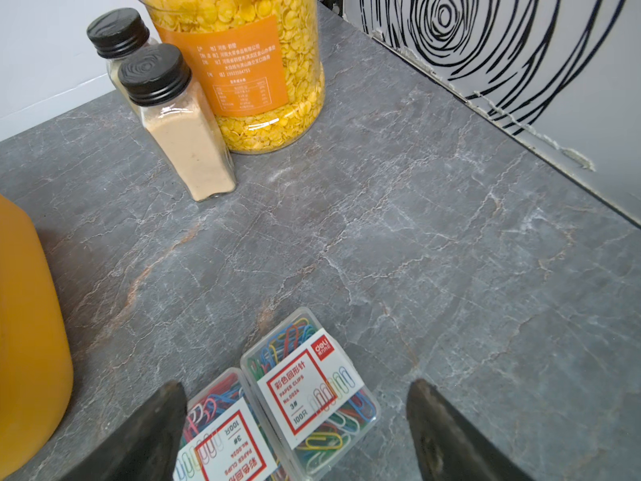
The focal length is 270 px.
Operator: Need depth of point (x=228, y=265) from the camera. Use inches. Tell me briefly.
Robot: From the lens, point (x=228, y=265) is about 8.3in away.
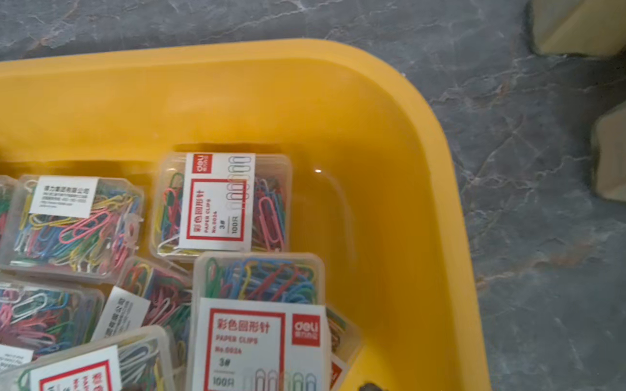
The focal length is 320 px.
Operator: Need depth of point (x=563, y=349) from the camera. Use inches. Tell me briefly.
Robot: From the lens, point (x=563, y=349) is about 6.8in away.
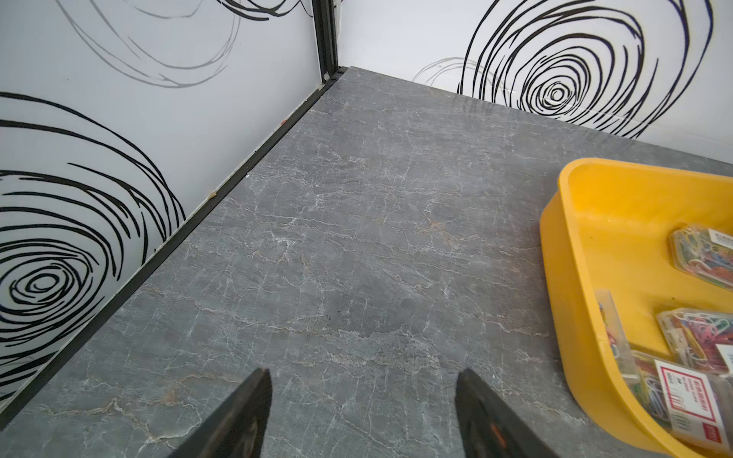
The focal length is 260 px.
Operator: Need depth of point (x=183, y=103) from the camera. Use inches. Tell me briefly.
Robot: From the lens, point (x=183, y=103) is about 12.7in away.
